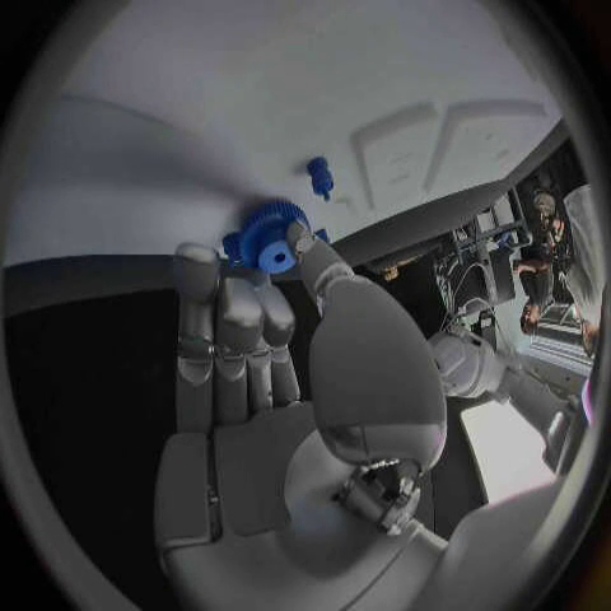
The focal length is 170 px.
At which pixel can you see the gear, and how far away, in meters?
(265, 237), 0.122 meters

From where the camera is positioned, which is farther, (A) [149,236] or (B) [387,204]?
(B) [387,204]

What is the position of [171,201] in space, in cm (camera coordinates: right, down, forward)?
(-7.6, -4.9, 7.8)

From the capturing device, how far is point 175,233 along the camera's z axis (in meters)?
0.10

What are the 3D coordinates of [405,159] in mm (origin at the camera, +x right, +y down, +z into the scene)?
(74, -82, 91)

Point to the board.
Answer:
(255, 89)

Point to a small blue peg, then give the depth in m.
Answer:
(318, 172), 0.089 m

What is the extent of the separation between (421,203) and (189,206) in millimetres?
258

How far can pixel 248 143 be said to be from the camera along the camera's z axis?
2.63 inches

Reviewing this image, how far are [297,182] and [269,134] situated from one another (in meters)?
0.04

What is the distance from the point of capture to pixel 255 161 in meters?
0.08

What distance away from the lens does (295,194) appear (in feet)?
0.39

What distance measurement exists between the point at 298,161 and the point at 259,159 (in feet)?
0.08

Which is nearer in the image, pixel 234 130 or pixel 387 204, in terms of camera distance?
pixel 234 130

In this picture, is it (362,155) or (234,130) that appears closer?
(234,130)

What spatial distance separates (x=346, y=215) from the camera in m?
0.18

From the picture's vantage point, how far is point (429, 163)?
98mm

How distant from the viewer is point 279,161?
0.08m

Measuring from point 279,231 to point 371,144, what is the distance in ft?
0.25

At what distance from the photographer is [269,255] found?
0.13 metres
